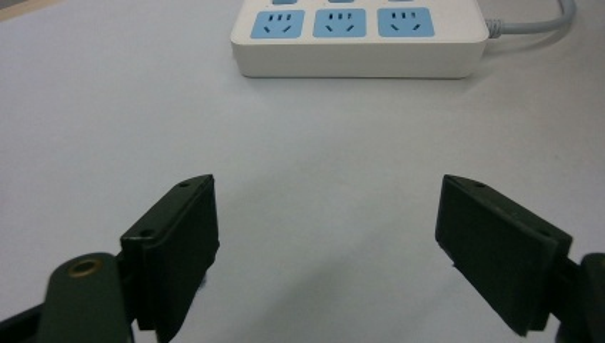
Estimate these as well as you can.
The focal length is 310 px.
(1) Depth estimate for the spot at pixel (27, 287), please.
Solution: Its depth is about 5.9 inches.
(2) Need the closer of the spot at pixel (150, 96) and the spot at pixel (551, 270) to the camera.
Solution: The closer one is the spot at pixel (551, 270).
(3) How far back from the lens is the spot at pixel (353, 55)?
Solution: It's roughly 7.9 inches from the lens.
